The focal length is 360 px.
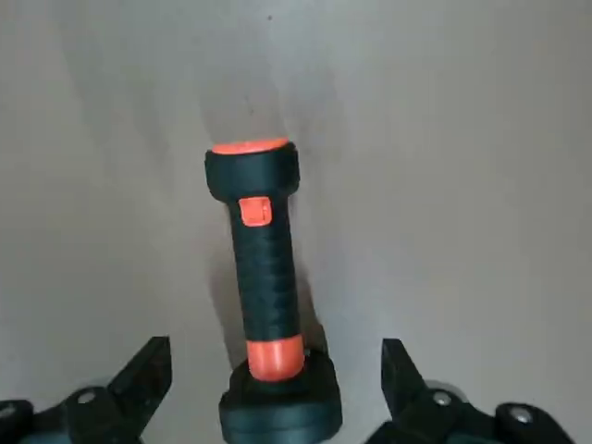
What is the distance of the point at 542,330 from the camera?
27.3 centimetres

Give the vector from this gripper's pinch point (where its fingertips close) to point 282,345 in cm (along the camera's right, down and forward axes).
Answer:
(0.0, 1.1, 3.2)

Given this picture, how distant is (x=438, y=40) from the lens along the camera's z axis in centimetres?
22.5

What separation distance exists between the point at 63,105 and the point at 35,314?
146 millimetres

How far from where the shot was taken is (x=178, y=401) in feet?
0.889

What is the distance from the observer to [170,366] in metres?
0.142

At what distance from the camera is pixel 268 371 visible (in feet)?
0.614

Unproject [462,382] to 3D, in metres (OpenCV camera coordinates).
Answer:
(0.129, 0.122, 0.279)

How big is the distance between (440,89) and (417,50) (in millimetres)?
29

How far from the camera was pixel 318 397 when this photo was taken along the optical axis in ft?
0.599

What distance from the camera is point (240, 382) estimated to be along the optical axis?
19.2 centimetres

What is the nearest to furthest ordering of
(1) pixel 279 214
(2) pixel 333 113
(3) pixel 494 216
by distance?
(1) pixel 279 214 < (2) pixel 333 113 < (3) pixel 494 216

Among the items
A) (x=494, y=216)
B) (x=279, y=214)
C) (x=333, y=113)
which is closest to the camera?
(x=279, y=214)

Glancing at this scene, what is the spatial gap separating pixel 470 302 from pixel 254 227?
18.1 centimetres

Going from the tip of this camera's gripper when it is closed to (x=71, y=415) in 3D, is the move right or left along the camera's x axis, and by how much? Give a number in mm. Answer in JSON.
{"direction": "left", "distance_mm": 49}

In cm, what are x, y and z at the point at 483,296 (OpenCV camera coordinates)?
(13.8, 5.1, 26.5)

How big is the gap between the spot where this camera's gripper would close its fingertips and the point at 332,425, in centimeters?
6.4

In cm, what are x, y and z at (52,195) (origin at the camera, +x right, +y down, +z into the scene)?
(-16.2, -2.1, 23.4)

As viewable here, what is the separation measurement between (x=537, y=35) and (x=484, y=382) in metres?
0.251

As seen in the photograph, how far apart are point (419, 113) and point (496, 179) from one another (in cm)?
7.2

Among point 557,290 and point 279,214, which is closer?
point 279,214

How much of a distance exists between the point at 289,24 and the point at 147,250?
17.3 cm

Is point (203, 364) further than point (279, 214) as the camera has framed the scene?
Yes

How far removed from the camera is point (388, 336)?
0.267 m

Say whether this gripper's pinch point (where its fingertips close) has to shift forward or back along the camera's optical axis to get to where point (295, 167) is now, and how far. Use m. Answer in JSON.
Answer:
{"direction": "forward", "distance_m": 0.027}

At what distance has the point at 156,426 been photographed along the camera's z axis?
0.275 meters
